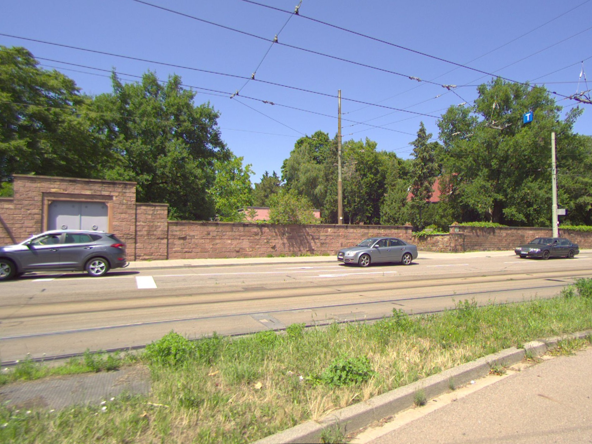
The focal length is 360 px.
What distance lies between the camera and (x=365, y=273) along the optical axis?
14390mm

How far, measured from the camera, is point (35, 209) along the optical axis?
17.4 m

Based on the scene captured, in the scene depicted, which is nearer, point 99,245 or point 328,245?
point 99,245

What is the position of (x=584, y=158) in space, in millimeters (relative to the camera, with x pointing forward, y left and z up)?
(40371, -33538, 7041)

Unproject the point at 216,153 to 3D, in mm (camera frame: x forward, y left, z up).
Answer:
(38588, 8180, 6833)

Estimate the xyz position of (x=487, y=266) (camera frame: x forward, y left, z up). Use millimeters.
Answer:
(17133, -9284, -2081)

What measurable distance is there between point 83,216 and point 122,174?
13291mm

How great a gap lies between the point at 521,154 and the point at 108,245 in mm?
48780

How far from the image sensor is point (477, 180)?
38861 mm

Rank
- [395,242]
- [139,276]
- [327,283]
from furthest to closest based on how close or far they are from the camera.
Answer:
[395,242], [139,276], [327,283]

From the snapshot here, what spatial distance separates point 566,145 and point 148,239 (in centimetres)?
4713

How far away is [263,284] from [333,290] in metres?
2.37

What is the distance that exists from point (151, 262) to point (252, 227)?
5.75 meters

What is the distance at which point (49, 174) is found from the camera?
69.8 ft

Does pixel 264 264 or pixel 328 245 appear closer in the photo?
pixel 264 264

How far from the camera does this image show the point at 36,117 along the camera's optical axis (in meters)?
21.5

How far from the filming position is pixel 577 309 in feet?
19.1

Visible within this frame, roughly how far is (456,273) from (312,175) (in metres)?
36.5

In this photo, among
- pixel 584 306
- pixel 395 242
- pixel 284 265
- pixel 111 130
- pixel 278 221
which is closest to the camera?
pixel 584 306

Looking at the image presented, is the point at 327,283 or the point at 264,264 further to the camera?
the point at 264,264

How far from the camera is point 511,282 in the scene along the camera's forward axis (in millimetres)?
10770

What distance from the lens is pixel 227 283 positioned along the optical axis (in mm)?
11236

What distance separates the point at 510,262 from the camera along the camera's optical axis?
19.0 metres
